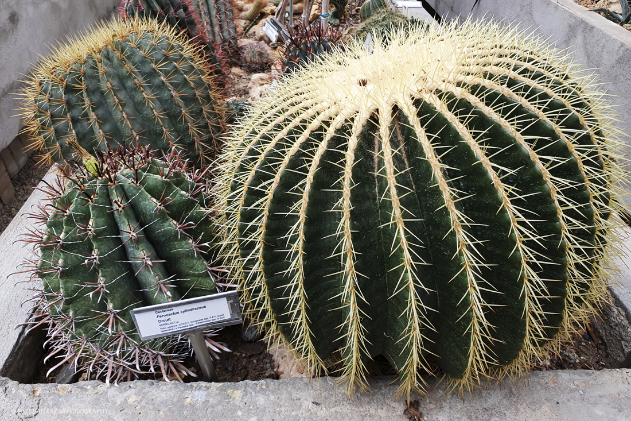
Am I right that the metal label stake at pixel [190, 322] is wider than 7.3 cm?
Yep.
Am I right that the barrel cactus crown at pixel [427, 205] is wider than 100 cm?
Nope.
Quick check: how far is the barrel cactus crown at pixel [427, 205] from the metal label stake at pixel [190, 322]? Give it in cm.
Approximately 30.9 cm.
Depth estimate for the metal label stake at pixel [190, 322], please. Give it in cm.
The metal label stake at pixel [190, 322] sits about 64.7 cm away.
